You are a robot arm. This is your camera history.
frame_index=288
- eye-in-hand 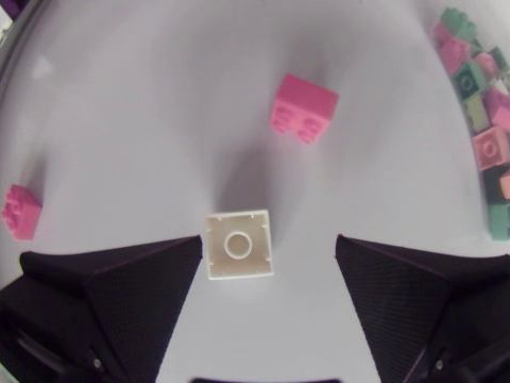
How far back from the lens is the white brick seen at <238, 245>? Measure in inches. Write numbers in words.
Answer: five inches
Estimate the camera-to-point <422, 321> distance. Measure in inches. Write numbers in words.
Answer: two inches
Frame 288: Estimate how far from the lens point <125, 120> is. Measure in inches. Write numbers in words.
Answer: six inches
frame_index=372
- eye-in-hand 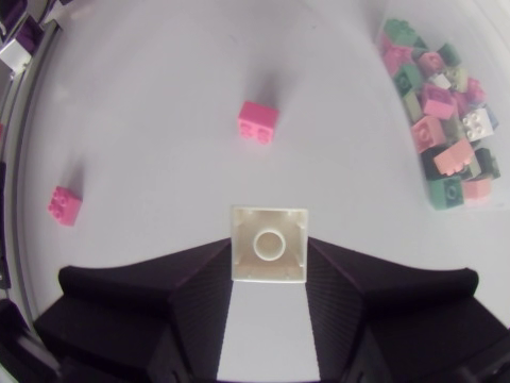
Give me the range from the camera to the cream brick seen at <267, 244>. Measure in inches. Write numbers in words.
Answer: four inches
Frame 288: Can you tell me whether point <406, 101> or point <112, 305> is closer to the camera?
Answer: point <112, 305>
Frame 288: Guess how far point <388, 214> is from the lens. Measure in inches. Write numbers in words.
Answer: six inches
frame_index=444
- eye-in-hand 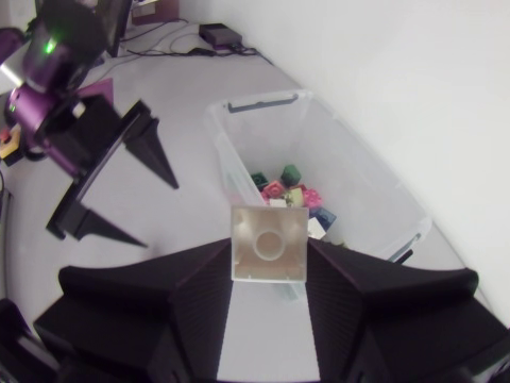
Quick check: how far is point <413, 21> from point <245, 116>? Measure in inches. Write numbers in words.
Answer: sixteen inches
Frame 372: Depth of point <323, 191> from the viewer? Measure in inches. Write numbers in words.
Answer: eight inches
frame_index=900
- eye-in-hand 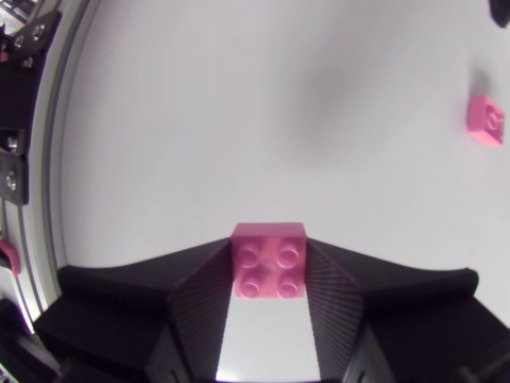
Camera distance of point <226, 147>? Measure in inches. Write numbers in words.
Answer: six inches
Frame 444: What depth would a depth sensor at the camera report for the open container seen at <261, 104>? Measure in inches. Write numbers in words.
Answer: fourteen inches
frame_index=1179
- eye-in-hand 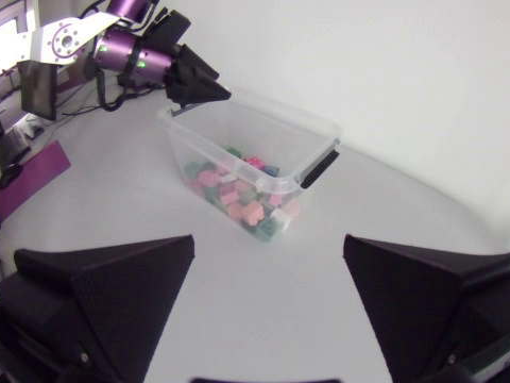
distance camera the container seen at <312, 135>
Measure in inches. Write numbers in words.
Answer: sixteen inches
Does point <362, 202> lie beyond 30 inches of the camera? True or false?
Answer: false
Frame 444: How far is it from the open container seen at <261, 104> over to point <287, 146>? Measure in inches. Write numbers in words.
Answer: four inches
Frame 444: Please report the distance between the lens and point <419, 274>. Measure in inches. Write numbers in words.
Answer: two inches
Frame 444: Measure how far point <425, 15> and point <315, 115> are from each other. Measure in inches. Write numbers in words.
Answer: thirteen inches
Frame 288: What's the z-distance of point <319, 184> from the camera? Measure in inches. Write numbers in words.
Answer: six inches
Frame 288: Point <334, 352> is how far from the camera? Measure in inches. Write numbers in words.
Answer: five inches
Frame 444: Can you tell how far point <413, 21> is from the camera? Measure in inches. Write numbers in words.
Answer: thirteen inches
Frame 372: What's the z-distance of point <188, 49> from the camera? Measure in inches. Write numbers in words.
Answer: ten inches
